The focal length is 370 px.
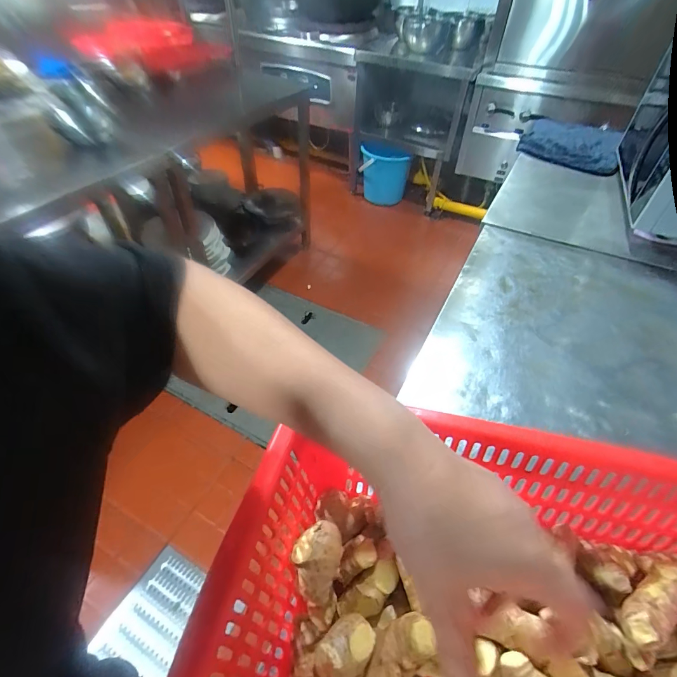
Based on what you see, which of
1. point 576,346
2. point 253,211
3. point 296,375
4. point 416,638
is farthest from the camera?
point 253,211

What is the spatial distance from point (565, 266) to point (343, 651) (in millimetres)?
709

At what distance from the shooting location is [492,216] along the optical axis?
0.86 meters

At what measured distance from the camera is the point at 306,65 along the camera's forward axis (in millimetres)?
2337

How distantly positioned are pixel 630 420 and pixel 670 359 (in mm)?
155

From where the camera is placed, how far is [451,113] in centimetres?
232.8

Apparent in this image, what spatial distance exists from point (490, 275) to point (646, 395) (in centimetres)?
30.0

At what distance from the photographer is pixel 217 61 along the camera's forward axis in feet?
6.08

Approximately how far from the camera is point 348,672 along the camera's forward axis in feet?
0.84

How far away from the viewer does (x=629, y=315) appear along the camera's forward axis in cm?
61.0

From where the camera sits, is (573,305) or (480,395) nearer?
(480,395)

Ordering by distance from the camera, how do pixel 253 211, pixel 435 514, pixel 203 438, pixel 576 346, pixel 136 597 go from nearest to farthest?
pixel 435 514, pixel 576 346, pixel 136 597, pixel 203 438, pixel 253 211

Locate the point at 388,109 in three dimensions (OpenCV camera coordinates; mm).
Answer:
(345, -1564, 2522)

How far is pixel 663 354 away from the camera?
0.55 metres

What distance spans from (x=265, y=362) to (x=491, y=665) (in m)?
0.27

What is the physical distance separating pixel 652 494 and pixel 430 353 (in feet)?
0.97

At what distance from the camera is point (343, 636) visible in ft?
0.87

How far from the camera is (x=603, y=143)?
1.12 m

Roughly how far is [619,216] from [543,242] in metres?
0.24

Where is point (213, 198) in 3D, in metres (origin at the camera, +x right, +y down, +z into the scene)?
(-0.671, -0.749, 1.975)

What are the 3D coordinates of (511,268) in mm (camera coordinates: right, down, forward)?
(325, -131, 694)

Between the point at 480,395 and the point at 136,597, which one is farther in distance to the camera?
the point at 136,597

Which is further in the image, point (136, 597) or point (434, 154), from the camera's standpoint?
point (434, 154)
